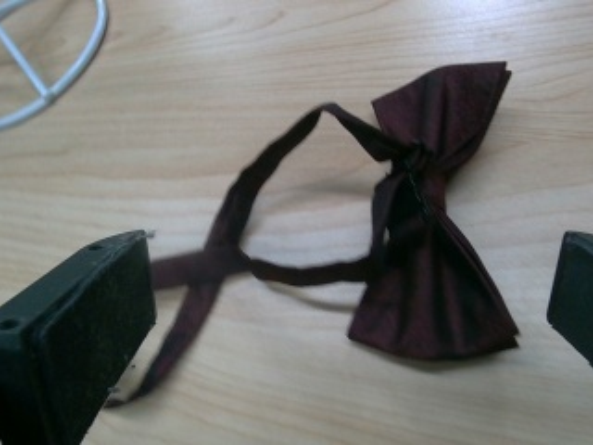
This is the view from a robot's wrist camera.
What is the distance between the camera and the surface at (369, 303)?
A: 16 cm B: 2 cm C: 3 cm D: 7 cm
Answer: A
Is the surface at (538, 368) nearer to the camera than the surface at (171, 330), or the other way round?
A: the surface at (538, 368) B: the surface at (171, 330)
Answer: A
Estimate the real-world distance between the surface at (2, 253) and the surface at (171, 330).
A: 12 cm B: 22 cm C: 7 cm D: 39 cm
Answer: A
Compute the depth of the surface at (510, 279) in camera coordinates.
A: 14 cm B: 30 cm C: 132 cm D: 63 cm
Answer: A
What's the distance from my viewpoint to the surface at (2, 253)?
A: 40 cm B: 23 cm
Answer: B
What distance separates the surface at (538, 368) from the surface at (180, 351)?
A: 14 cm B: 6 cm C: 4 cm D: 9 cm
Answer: A
